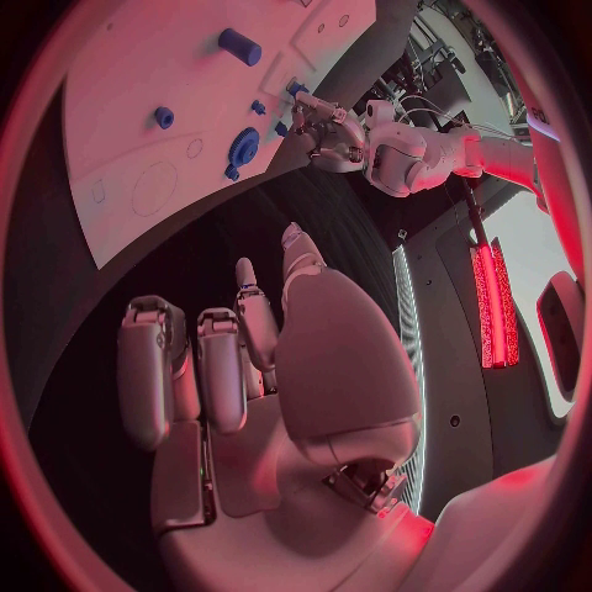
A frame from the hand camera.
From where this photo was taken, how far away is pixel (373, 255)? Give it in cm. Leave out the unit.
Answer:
185.2
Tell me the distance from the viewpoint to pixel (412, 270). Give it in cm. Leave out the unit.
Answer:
202.9
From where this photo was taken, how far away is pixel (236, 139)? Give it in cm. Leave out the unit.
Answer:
20.4
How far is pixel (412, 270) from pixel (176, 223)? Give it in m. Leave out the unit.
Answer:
2.659
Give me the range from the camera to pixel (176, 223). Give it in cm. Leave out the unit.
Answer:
23.8
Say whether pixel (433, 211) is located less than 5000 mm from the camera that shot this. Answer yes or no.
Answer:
yes
